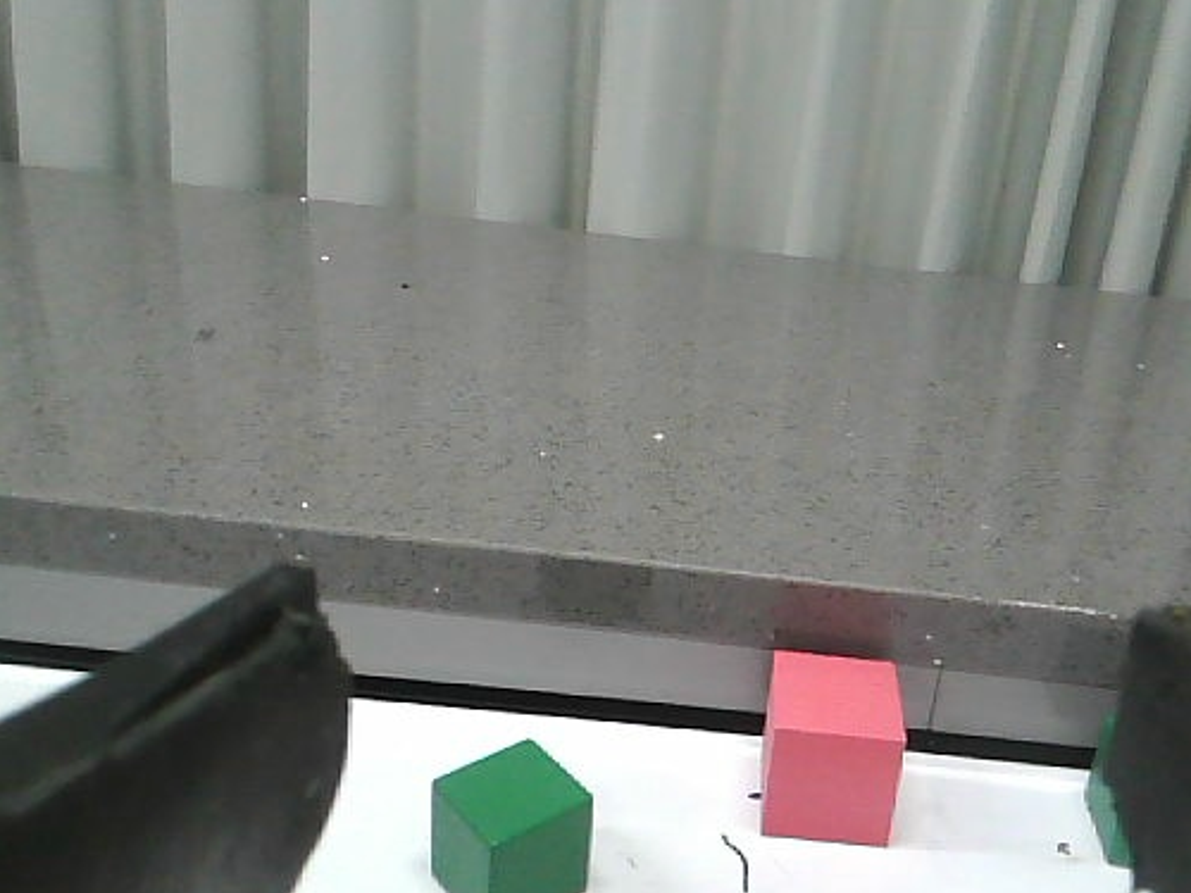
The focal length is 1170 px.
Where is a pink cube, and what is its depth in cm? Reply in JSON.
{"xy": [832, 763], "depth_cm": 52.1}
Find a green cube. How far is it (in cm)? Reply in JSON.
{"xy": [508, 813], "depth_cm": 46.5}
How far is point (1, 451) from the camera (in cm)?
60.1
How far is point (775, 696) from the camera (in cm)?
53.6
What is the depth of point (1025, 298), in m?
1.105
